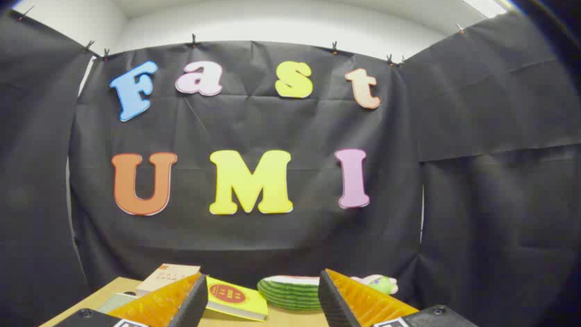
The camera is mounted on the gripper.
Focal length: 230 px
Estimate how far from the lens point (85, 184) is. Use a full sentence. Relative to the camera, point (85, 184) sits at a depth of 75.9 cm.
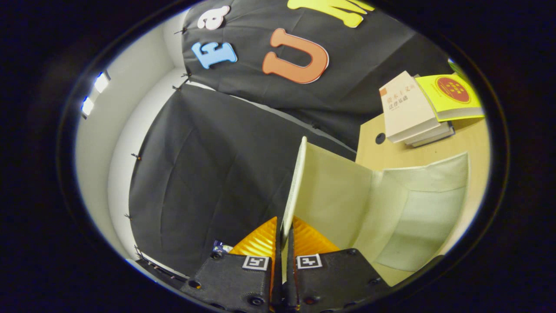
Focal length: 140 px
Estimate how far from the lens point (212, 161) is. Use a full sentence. Relative to the camera, point (212, 161) sits at a depth of 85.0 cm.
